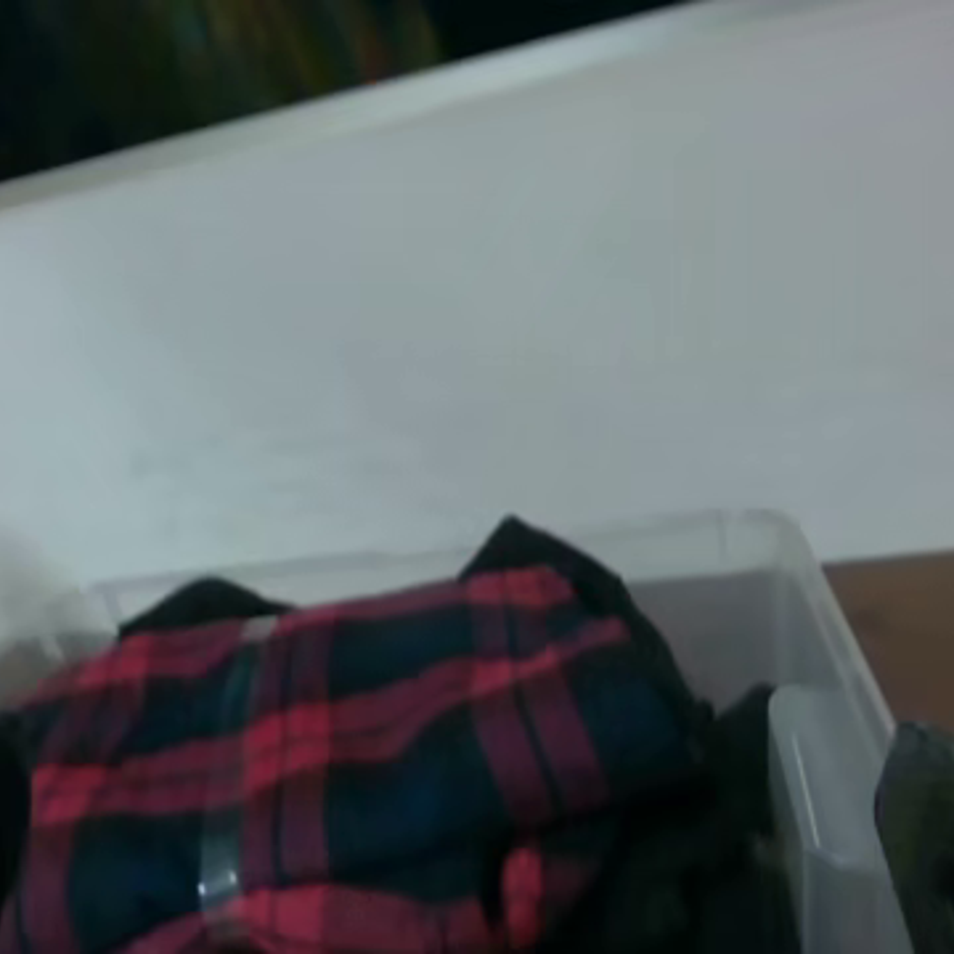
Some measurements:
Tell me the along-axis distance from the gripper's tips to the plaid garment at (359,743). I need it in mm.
about 136mm
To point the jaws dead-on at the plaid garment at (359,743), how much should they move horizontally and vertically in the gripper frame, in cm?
left 3.0cm; down 11.6cm
